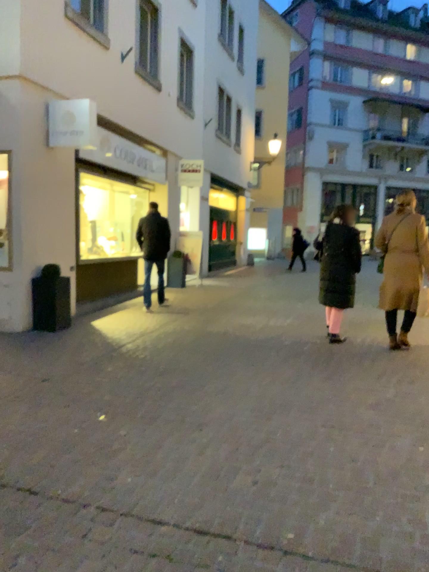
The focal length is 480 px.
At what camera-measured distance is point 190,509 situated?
2.21m

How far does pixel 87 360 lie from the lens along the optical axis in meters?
4.93

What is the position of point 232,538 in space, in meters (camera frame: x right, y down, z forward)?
(0.08, 1.08, 1.99)

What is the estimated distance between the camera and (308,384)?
398cm

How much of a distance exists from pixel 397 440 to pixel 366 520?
0.90 metres

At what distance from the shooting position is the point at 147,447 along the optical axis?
2.88 m

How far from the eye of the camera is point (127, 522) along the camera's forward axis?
6.99 ft

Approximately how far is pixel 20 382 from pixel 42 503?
2.14m

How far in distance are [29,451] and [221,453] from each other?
1165 mm

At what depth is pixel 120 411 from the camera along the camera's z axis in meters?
3.48

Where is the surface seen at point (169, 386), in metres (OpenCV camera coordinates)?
(-0.37, 0.90, 4.02)

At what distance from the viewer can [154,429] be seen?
314 cm

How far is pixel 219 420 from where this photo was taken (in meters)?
3.27

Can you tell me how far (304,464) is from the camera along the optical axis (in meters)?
2.59

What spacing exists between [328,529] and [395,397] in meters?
1.79

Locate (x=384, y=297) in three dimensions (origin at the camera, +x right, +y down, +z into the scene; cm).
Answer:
(172, 18, 482)
